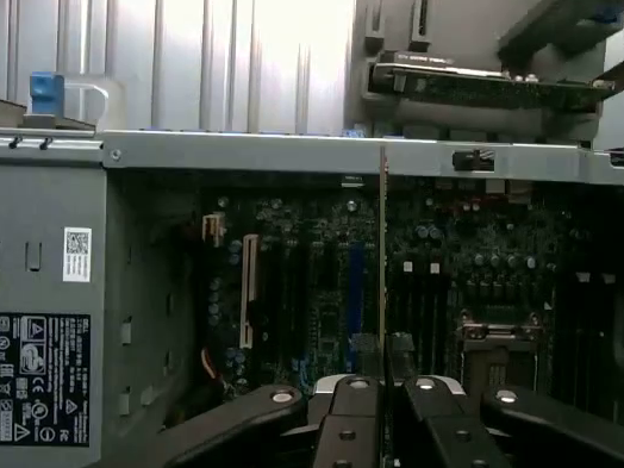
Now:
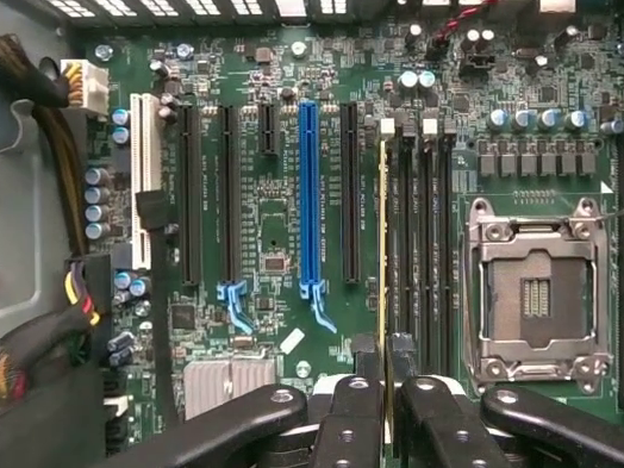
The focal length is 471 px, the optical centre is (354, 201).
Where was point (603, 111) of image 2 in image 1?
[549, 256]
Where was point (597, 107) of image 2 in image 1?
[545, 253]
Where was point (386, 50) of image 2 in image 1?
[409, 209]
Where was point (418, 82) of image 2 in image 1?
[429, 235]
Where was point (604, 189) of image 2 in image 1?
[546, 307]
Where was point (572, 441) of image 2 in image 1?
on the gripper
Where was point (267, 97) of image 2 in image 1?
[329, 236]
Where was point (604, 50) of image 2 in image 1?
[552, 215]
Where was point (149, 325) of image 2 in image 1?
[244, 381]
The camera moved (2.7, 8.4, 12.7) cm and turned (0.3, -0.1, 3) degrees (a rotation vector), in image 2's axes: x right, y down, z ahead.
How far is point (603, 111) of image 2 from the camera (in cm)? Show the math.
Same point in image 1: (549, 256)
Lens distortion: small
With the camera's turn undone = (549, 256) rotated by (-0.3, 0.1, -3) degrees = (553, 248)
Parallax in y = 248 - 111 = 137 px
Pixels from centre = 248 - 201 = 47 px
Depth = (focal length * move down - pixels from centre * move ahead) / parallax = (471 * 8.4 - 47 * 12.7) / 137 = (3956.4 - 596.9) / 137 = 3359.5 / 137 = 24.5 cm
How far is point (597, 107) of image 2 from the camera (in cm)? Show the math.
Same point in image 1: (545, 253)
Lens distortion: small
With the camera's turn undone = (545, 253) rotated by (-0.3, 0.1, -3) degrees = (549, 245)
Parallax in y = 245 - 107 = 138 px
Pixels from centre = 245 - 201 = 44 px
Depth = (focal length * move down - pixels from centre * move ahead) / parallax = (471 * 8.4 - 44 * 12.7) / 138 = (3956.4 - 558.8) / 138 = 3397.6 / 138 = 24.6 cm
